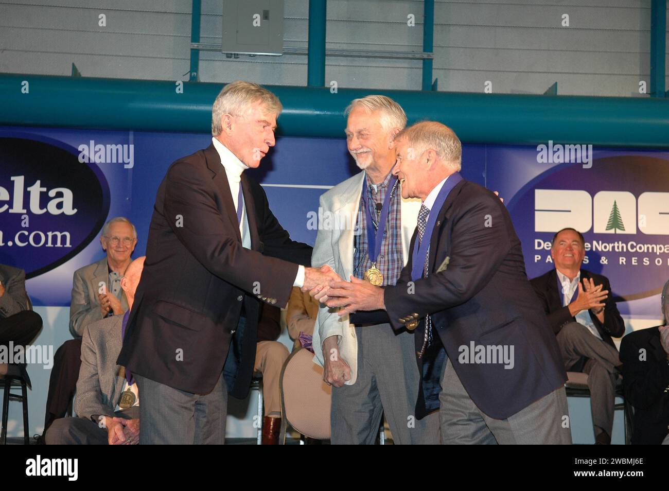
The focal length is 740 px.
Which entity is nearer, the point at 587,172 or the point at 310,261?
the point at 310,261

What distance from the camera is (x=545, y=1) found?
26.1ft

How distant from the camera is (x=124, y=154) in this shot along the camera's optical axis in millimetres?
6785

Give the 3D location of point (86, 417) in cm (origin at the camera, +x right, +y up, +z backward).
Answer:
(-134, -93, -398)

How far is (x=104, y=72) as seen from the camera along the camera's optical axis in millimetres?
7602

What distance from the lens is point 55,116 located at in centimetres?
629

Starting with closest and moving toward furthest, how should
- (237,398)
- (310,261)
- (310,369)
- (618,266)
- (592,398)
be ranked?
1. (237,398)
2. (310,261)
3. (310,369)
4. (592,398)
5. (618,266)

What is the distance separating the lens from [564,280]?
6613 millimetres

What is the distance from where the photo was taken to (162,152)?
22.4ft

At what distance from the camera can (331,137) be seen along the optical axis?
6641 mm

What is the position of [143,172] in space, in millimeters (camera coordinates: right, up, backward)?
(-1767, 678, -6805)

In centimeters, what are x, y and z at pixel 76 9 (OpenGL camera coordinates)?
(-268, 245, -763)

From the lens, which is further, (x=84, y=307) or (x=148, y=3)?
(x=148, y=3)

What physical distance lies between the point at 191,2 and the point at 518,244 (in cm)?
583

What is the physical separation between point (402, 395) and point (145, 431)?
1.15 metres

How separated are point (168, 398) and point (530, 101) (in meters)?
4.71

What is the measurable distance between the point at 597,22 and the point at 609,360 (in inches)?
155

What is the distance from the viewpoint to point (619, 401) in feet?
22.6

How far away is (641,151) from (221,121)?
5047 millimetres

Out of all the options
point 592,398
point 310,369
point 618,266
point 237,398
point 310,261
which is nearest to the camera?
point 237,398

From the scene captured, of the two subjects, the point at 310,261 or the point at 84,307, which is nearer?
the point at 310,261

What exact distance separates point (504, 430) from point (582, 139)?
4.39m

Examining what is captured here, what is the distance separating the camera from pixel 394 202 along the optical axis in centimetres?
360
